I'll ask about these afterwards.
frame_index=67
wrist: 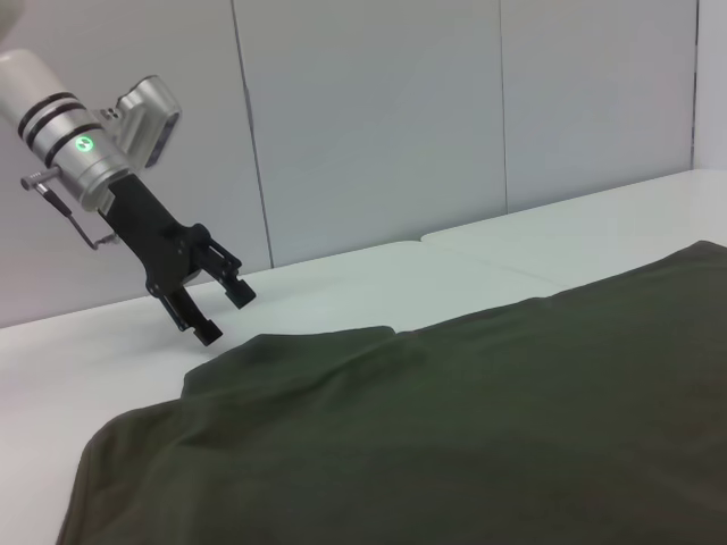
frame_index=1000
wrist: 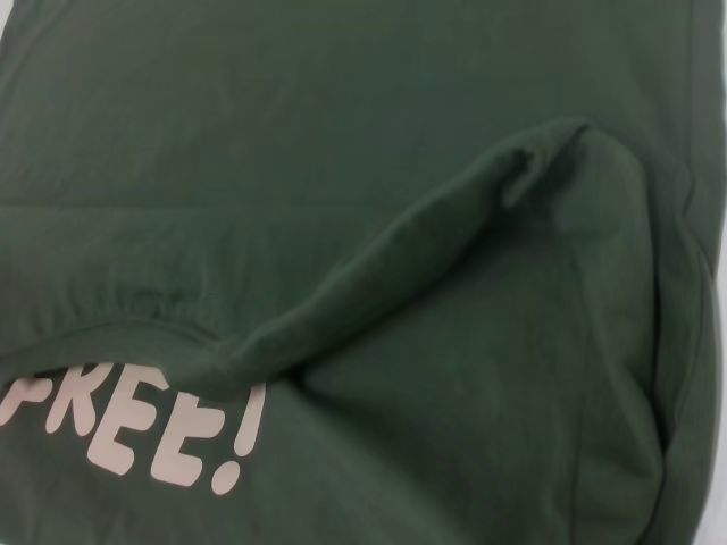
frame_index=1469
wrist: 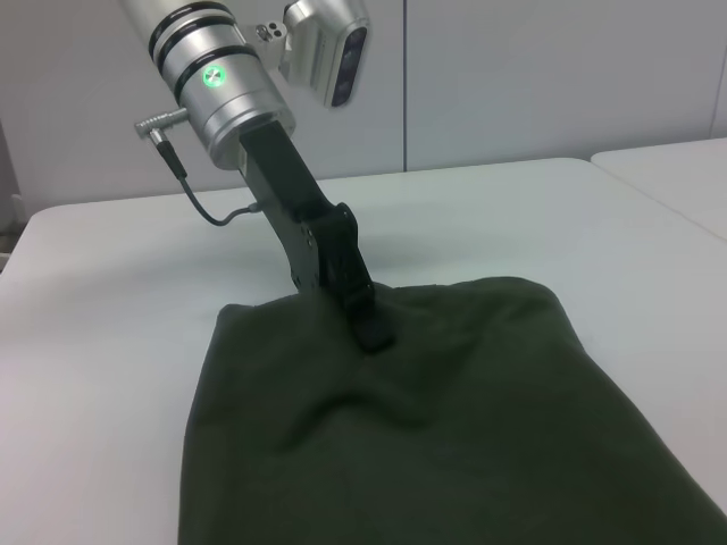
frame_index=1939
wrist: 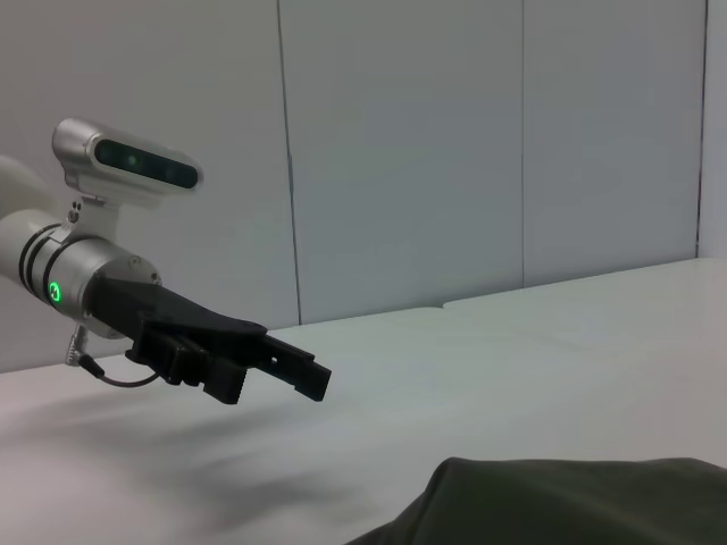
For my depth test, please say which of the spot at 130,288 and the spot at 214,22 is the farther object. spot at 214,22
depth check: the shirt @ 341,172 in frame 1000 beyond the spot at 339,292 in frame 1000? Yep
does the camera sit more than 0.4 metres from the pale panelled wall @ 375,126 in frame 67 Yep
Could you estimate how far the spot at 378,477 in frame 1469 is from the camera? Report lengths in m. 0.337
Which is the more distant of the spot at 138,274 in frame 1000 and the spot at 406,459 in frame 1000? spot at 138,274 in frame 1000
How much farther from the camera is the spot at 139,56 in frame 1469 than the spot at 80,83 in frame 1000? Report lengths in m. 0.185
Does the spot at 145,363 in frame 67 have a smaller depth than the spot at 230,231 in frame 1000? Nope
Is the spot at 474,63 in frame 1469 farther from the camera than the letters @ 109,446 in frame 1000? Yep
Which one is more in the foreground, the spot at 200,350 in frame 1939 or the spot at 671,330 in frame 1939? spot at 200,350 in frame 1939
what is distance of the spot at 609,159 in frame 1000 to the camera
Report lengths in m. 0.245
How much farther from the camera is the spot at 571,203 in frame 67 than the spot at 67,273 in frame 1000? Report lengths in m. 0.694
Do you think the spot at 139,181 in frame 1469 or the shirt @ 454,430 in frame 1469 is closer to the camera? shirt @ 454,430 in frame 1469
